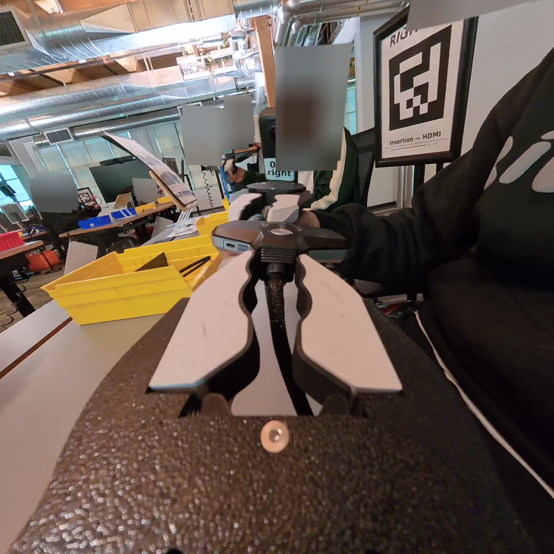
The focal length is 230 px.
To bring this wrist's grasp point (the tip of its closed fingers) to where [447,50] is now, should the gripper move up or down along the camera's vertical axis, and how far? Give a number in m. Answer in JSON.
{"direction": "up", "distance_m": 0.434}

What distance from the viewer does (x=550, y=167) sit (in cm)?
20.7

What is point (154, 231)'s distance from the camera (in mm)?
4118

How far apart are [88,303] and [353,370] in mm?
568

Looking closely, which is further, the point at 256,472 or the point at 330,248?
the point at 330,248

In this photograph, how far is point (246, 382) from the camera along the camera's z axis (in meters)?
0.074

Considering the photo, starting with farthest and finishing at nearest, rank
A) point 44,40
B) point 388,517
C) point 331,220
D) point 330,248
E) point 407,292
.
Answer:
1. point 44,40
2. point 407,292
3. point 331,220
4. point 330,248
5. point 388,517

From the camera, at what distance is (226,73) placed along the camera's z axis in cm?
460.2

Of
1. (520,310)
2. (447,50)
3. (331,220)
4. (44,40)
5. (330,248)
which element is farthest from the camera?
(44,40)

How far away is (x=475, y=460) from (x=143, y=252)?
0.715m

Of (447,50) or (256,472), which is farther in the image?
(447,50)

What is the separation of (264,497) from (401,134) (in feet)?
2.519

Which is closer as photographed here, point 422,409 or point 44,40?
point 422,409

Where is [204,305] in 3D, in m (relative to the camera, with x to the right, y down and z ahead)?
(-0.028, 0.011, 0.089)

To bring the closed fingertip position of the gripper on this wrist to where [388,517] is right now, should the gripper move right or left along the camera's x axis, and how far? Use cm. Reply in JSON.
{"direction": "right", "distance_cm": 1.9}

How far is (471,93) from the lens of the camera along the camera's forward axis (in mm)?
2300

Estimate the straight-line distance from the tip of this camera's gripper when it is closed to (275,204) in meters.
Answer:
0.109

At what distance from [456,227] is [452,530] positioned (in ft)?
1.271

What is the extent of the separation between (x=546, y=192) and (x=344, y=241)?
7.98 inches

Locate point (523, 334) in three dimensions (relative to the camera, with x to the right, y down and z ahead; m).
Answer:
(0.220, 0.051, 0.207)

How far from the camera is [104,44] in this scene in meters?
2.702

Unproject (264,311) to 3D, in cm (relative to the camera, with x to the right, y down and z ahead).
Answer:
(-2.2, 6.2, 41.9)

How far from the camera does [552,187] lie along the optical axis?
0.667 feet

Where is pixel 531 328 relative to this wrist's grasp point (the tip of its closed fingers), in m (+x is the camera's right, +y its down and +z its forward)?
(0.224, 0.056, 0.061)

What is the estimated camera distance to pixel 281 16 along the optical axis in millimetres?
2660

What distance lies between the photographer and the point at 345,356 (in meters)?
0.070

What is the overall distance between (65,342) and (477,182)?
0.729 metres
